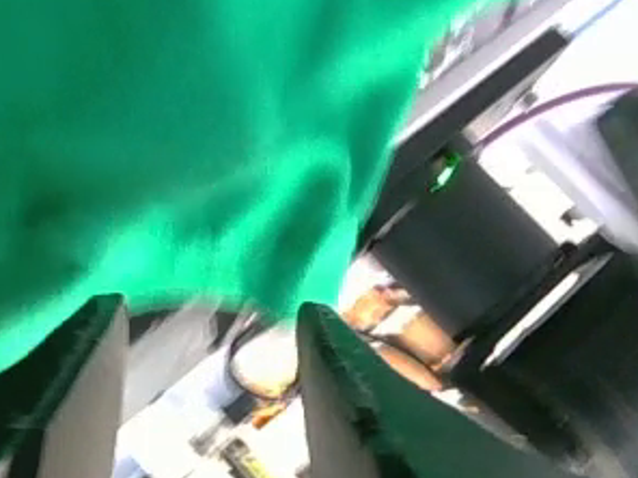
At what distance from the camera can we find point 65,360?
4.11 inches

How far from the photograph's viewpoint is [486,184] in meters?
0.35

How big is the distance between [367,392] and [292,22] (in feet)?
0.22

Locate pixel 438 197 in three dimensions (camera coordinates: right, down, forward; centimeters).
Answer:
(4.6, -1.7, 34.0)

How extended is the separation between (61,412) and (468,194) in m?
0.26

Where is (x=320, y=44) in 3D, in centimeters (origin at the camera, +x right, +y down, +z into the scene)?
(0.0, -3.4, 14.7)

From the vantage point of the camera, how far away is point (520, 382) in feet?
1.03

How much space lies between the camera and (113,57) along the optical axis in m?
0.11

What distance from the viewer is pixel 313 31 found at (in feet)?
0.47

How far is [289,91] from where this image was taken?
14.6cm

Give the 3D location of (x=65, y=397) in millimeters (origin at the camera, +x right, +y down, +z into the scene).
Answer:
(-30, 19, 96)

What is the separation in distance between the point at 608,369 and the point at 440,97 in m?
0.11

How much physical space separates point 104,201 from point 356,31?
56mm

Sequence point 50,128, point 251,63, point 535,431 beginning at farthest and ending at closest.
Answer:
point 535,431 → point 251,63 → point 50,128

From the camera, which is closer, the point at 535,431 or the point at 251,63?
the point at 251,63

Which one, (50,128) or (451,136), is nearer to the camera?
(50,128)

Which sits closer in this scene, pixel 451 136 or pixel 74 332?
pixel 74 332

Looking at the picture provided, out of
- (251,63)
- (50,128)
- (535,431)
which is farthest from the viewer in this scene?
(535,431)

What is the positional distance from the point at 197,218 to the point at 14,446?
78 millimetres

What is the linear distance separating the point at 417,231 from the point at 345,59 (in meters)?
0.19

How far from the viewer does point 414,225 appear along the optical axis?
0.34 meters

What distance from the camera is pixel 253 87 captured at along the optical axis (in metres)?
0.13

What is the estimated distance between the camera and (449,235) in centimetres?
33.7
